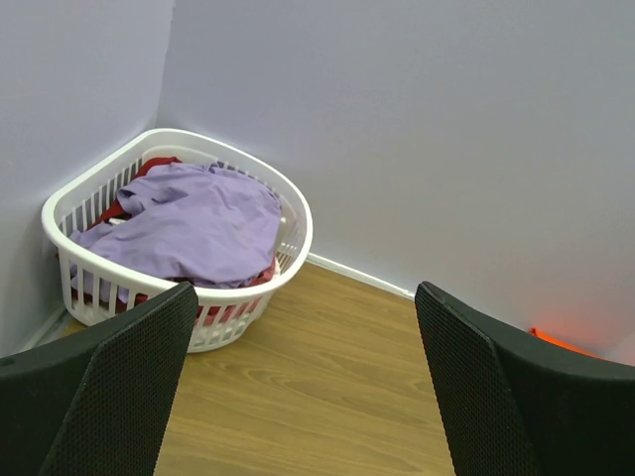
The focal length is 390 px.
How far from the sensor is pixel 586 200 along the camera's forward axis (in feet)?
2.50

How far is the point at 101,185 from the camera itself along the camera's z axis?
0.56 meters

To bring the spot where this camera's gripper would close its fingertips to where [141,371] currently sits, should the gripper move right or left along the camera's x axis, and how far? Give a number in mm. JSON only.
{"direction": "left", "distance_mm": 42}

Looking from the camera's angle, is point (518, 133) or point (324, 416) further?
point (518, 133)

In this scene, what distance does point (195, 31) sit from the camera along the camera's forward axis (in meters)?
0.65

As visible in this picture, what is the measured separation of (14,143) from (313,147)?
1.557 ft

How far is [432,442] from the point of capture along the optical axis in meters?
0.61

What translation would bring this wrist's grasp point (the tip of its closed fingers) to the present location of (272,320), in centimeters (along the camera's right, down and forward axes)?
(-7.6, 11.7, 52.5)

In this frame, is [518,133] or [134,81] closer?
[134,81]

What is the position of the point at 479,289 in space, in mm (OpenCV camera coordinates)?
(372, 108, 903)

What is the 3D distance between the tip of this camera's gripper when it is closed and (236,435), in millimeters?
430

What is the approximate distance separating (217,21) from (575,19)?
0.57 m

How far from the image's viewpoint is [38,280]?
514 millimetres

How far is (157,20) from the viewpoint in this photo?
0.59 meters

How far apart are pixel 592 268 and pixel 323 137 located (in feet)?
2.16

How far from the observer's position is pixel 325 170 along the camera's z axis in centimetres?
76.9

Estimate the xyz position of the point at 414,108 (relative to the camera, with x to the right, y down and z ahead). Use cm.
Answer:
(16.8, -23.9, 69.0)

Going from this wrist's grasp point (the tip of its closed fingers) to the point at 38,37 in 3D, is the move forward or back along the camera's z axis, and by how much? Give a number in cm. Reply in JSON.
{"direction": "forward", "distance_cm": 20.7}

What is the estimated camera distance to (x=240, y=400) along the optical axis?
538mm

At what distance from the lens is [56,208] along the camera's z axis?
1.510 feet

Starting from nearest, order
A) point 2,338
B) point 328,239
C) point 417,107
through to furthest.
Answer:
1. point 2,338
2. point 417,107
3. point 328,239

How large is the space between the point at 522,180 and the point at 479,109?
17.4 cm

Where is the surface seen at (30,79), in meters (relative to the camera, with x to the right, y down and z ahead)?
(-0.276, -0.155, 0.367)

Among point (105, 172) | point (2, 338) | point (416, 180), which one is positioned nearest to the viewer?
point (2, 338)

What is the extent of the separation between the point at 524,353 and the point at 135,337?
0.308 ft

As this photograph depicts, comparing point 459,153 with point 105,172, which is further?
point 459,153

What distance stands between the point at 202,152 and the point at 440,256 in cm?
54.5
